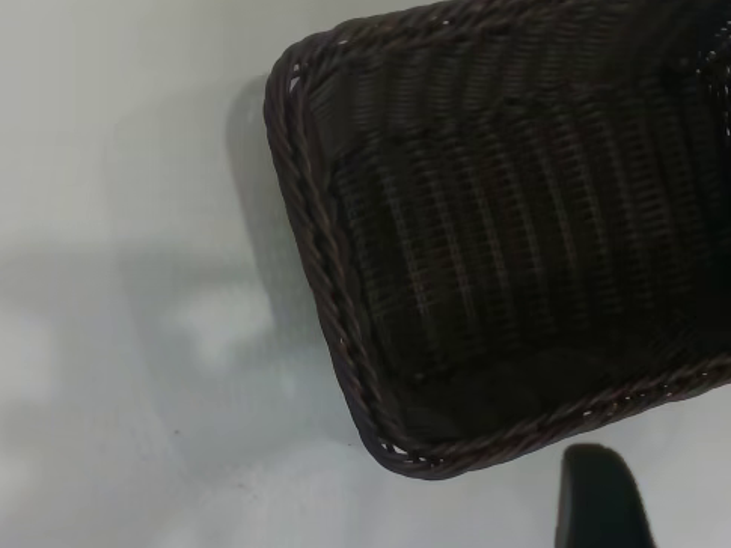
(1) please estimate depth for the basket at column 320, row 247
Answer in a sentence.
Solution: Judging by eye, the basket at column 320, row 247 is 39.2 cm from the camera.
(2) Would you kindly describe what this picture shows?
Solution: An empty dark brown woven basket sits on a shiny pale surface, with part of a blurry black object, probably a gripper finger, at the bottom edge.
(3) Depth ordering question: the spot at pixel column 308, row 271 in front of the spot at pixel column 624, row 340 relative to the camera? Return a boolean.
Solution: True
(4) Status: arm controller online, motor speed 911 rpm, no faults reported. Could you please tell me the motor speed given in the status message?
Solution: The reported motor speed is 911 rpm.
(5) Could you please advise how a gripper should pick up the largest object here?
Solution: Grip it gently but firmly by one side of its rim and lift it slowly, keeping it level.
(6) Based on this photo, what's the distance between the basket at column 320, row 247 and the spot at pixel column 624, row 340? Answer in a sentence.
Solution: The distance from the basket at column 320, row 247 to the spot at pixel column 624, row 340 is 18.1 cm.
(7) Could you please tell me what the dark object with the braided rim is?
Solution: A woven basket
(8) Tell me the distance between the camera and the spot at pixel column 217, row 401. Answer in a sentence.
Solution: The range from the camera to the spot at pixel column 217, row 401 is 47.3 cm.
